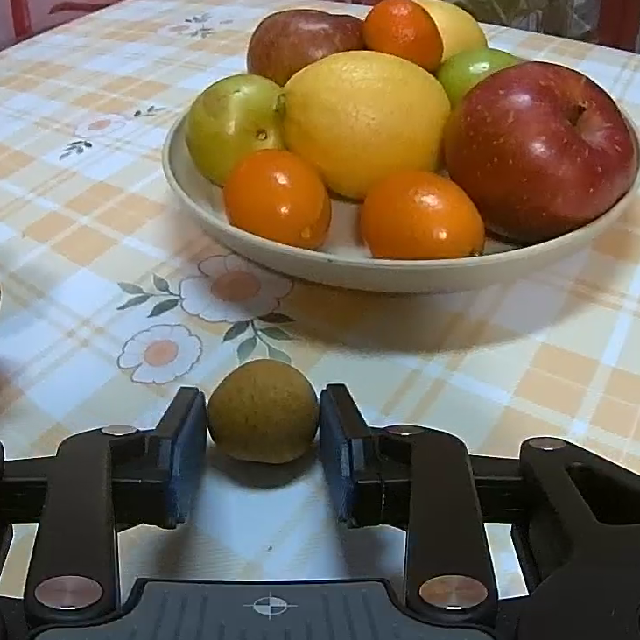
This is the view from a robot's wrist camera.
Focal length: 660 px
The big lemon at <362, 116> and the red apple at <538, 144> differ in depth, and the closer of them is the red apple.
The tangerine at <275, 194> measures 3.8 centimeters across.
